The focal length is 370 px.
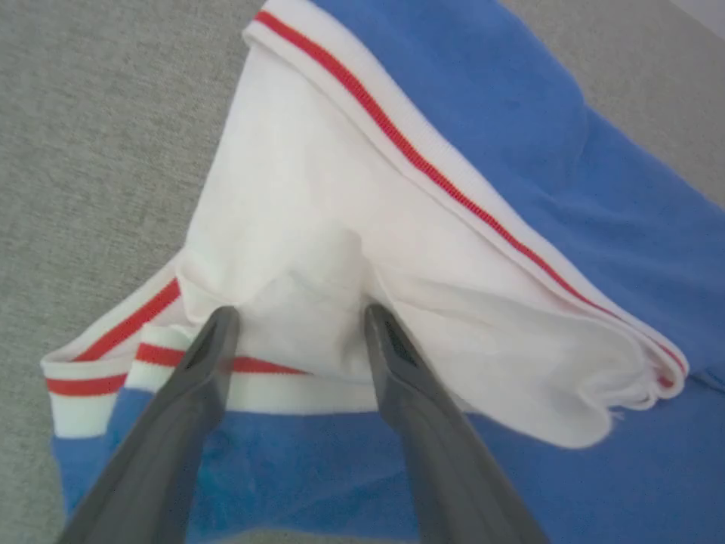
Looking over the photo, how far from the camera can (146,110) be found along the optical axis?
0.107m

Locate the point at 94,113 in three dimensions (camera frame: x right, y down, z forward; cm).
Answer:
(-8.1, -4.8, 10.2)

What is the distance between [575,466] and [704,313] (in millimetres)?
93

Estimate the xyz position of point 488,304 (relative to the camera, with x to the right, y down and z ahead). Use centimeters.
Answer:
(4.0, 1.0, 12.7)

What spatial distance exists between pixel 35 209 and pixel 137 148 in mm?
33

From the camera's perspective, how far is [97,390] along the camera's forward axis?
0.094m

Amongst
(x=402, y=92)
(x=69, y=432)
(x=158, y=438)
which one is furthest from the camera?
(x=402, y=92)

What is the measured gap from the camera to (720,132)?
0.228 metres

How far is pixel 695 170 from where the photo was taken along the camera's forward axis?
0.666 ft

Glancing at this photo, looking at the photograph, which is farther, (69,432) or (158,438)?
(69,432)

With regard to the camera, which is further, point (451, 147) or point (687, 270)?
point (687, 270)

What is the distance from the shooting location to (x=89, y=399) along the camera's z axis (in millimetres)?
94

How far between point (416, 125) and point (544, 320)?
0.078m

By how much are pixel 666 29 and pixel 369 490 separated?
32.6cm

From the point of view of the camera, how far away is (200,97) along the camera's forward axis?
0.373 ft

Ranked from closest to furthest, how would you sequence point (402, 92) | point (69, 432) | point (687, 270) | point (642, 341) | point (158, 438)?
point (158, 438), point (69, 432), point (402, 92), point (642, 341), point (687, 270)

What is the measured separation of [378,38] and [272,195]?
0.064m

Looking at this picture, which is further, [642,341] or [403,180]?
[642,341]

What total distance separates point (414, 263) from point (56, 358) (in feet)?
0.353

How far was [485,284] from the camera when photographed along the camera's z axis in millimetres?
126

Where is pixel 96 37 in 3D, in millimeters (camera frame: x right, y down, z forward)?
(-85, -75, 106)

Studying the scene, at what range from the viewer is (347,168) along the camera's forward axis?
0.116 meters

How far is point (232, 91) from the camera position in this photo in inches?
4.65
